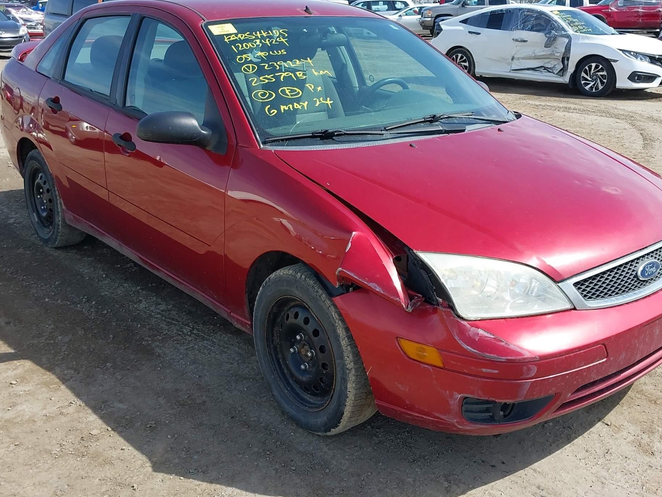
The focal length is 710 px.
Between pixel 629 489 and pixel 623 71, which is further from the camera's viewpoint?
pixel 623 71

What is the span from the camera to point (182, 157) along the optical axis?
3.46 metres

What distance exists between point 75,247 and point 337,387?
3.20 m

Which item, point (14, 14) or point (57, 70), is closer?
point (57, 70)

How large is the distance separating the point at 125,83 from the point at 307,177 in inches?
63.7

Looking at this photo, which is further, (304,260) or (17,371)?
(17,371)

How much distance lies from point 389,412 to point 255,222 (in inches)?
38.6

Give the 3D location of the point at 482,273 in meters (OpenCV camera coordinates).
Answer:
(0.54, 0.09, 2.49)

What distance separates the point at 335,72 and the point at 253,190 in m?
0.91

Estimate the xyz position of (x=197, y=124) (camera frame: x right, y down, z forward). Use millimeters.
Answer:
(-593, -555, 3190)

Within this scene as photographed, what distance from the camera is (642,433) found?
3011 mm

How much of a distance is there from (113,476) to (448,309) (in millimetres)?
1504

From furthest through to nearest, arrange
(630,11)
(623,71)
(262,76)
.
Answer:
(630,11)
(623,71)
(262,76)

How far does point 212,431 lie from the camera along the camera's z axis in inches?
123

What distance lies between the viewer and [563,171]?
311 cm

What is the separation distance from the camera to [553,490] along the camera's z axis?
2.71 m

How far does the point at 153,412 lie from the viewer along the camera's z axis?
3296 mm

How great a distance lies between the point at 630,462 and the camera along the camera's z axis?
9.30 feet

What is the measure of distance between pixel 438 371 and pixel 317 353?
2.09ft

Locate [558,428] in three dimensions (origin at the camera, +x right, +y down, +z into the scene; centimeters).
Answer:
(101, 80, 309)

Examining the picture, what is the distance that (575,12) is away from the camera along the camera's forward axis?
13.2 m

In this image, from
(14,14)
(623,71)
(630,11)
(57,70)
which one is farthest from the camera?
(630,11)

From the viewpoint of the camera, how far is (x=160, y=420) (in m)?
3.24
